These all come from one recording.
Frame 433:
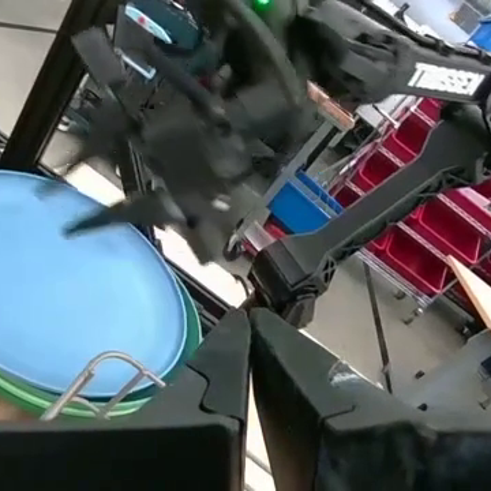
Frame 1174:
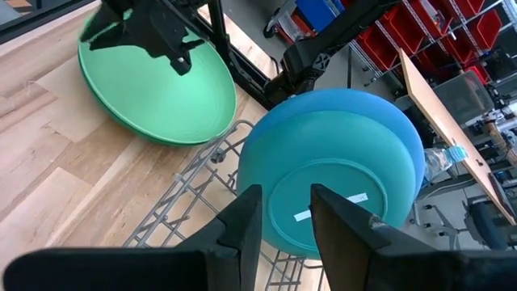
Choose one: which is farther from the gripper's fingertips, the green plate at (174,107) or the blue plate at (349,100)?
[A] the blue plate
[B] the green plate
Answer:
[B]
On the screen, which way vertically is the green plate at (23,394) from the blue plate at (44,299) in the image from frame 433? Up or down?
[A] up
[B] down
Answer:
[B]
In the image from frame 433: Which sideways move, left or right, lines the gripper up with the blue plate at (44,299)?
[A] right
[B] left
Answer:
[B]
